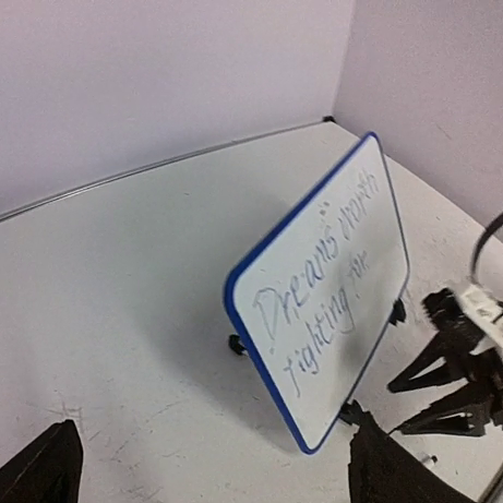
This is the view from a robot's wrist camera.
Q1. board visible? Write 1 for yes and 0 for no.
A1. 1

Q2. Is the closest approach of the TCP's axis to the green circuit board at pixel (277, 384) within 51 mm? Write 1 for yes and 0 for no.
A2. I can't find the green circuit board in this picture.

